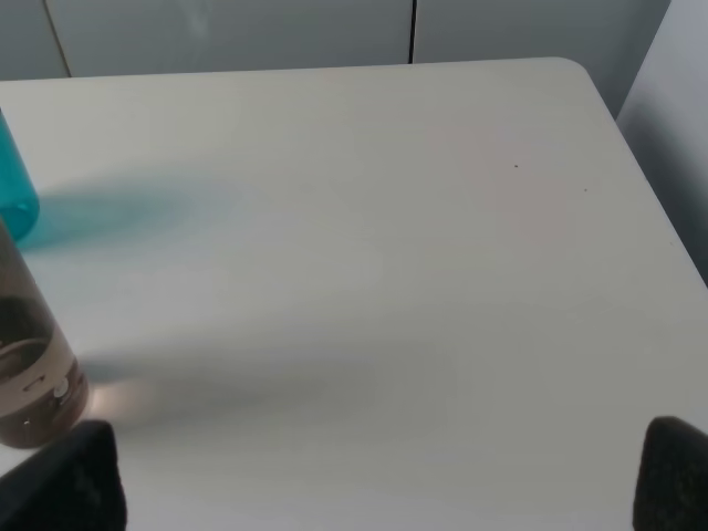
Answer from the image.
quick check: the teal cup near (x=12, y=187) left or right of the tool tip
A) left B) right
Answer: A
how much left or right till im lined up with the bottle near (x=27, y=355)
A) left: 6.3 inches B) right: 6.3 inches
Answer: A
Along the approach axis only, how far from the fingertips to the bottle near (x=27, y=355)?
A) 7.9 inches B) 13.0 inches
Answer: A
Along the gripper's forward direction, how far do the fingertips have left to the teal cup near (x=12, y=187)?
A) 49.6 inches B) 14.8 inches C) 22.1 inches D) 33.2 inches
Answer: B
